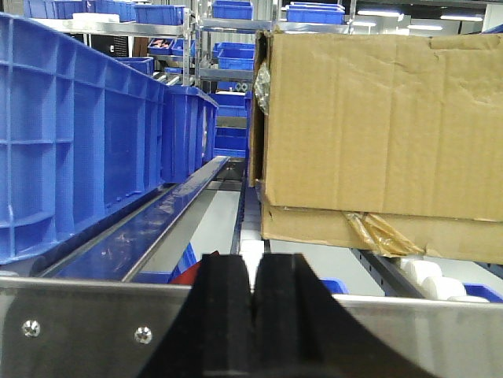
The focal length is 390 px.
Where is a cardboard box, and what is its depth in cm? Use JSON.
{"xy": [376, 126], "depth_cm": 33.4}
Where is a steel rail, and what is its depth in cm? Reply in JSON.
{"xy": [79, 324], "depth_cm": 18.8}
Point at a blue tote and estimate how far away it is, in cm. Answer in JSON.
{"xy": [79, 134], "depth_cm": 32.5}
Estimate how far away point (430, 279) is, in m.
0.306
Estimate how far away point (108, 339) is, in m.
0.190
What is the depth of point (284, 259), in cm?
11.1
